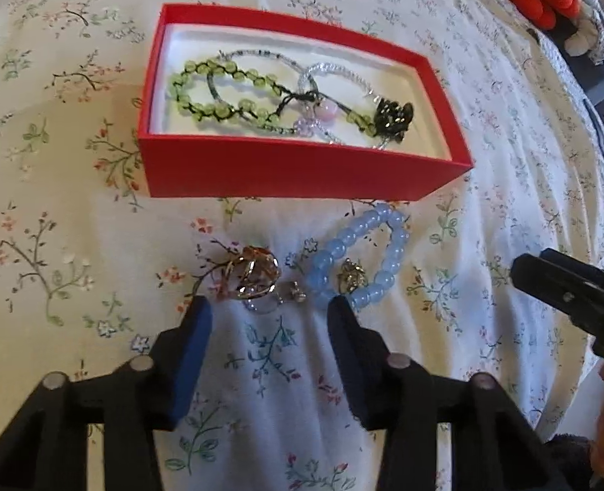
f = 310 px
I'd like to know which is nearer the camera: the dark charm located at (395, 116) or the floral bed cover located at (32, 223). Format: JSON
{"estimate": "floral bed cover"}
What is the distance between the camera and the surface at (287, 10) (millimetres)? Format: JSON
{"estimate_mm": 212}
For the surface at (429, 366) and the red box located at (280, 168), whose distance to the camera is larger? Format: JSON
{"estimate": "surface at (429, 366)"}
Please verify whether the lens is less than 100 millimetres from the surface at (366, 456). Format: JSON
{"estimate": false}
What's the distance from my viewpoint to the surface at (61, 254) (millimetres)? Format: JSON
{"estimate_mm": 119}
